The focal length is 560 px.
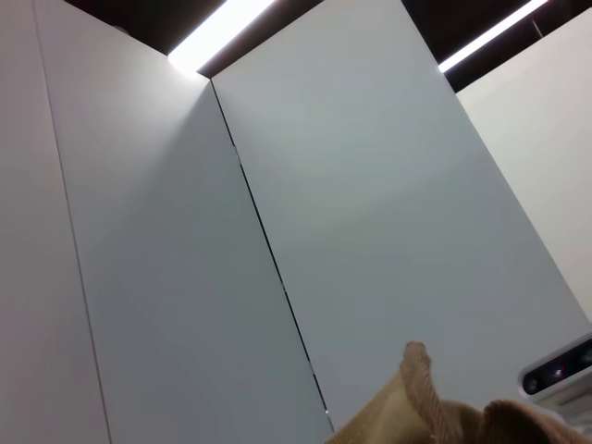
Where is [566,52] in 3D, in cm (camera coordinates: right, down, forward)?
(106.1, -66.2, 218.4)

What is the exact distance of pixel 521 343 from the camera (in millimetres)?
902

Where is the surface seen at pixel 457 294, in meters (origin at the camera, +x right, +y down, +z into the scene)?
(0.287, 0.120, 0.969)

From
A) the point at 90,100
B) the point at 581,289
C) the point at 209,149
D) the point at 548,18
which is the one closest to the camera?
the point at 90,100

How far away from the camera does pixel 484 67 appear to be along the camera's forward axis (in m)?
3.54

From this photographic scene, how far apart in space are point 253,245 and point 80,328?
0.52 metres

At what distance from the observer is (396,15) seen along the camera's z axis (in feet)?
3.86

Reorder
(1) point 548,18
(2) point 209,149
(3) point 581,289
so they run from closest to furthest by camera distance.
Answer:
(2) point 209,149 → (3) point 581,289 → (1) point 548,18

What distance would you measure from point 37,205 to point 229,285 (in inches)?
14.82

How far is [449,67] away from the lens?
3503 mm

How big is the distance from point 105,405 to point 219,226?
19.03 inches

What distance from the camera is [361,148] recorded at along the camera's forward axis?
1.13 meters

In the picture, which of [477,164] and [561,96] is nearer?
[477,164]

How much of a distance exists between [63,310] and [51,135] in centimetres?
26.2

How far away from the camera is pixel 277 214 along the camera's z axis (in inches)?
46.75

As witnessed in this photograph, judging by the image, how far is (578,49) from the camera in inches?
84.96

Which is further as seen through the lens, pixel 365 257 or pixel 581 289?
pixel 581 289

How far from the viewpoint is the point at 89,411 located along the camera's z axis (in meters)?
0.59

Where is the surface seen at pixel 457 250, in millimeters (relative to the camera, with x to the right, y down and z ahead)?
(293, 45, 990)

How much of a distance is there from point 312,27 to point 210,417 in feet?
2.91

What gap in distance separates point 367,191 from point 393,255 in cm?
14.3

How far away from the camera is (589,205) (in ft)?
6.62

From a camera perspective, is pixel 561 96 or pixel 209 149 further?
pixel 561 96
